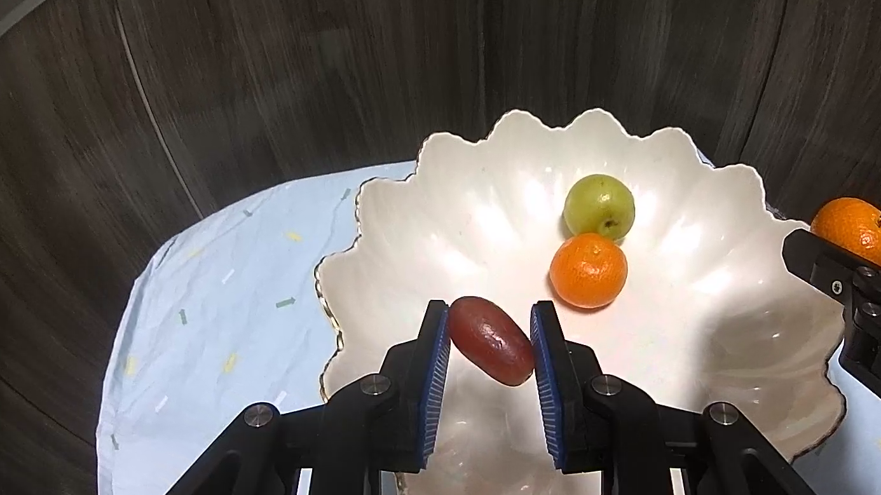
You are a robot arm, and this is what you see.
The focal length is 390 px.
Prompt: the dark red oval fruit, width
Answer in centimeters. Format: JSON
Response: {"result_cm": 1.7}

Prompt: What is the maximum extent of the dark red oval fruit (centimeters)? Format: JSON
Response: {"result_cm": 3.2}

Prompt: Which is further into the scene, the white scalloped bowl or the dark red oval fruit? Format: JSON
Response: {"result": "white scalloped bowl"}

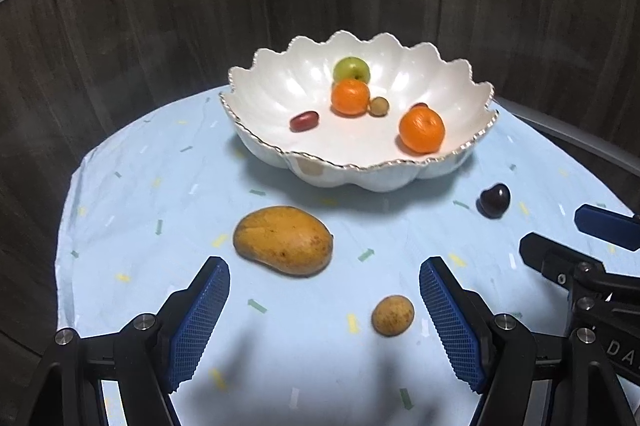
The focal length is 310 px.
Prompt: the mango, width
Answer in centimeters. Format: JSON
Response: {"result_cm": 4.7}

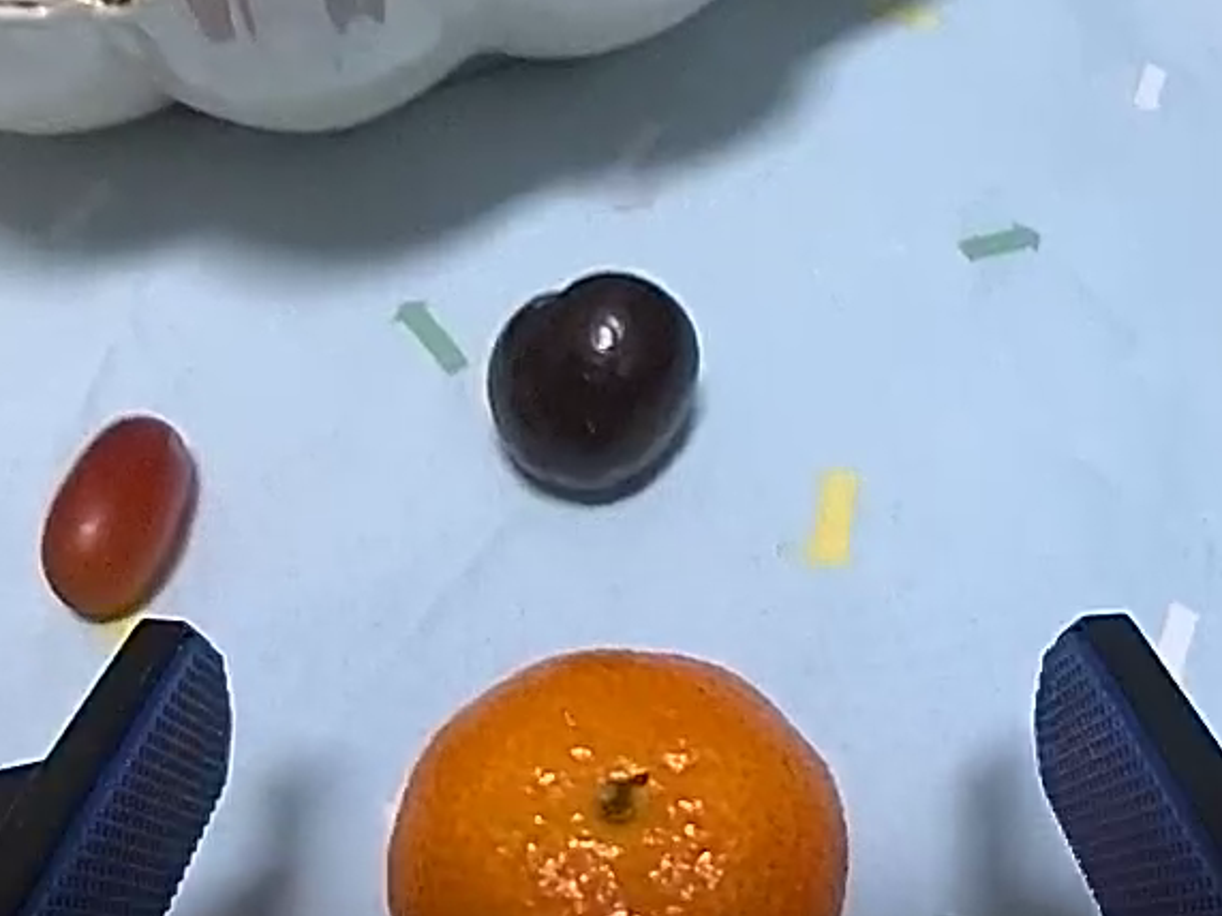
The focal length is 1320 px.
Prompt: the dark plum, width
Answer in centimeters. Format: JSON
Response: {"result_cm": 2.8}

